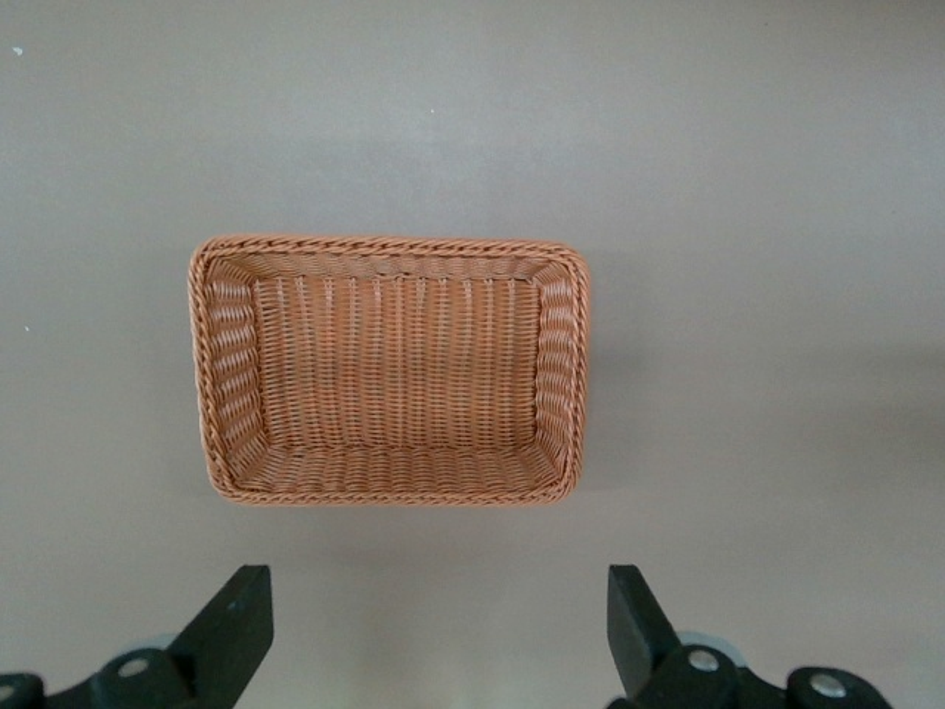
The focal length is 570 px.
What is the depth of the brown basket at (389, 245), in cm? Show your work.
Actual span ≈ 34.4 cm
Edges: (195, 370), (586, 370)
Span in the image = 586 - 195 = 391 px
Distance from the camera = focal length × actual span / span in the image = 570 × 34.4 / 391 = 50.1 cm
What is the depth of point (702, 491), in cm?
61.3
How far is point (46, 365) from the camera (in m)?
0.548
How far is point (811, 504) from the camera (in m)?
0.623
